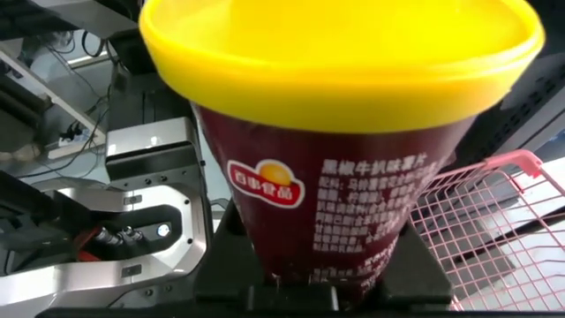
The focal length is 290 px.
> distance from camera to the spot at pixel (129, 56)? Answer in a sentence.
The distance from the camera to the spot at pixel (129, 56) is 49.3 centimetres.
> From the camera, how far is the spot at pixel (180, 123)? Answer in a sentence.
By my estimate, the spot at pixel (180, 123) is 47.0 centimetres from the camera.
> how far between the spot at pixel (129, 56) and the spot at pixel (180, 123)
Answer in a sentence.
From the spot at pixel (129, 56) to the spot at pixel (180, 123) it is 15.5 centimetres.
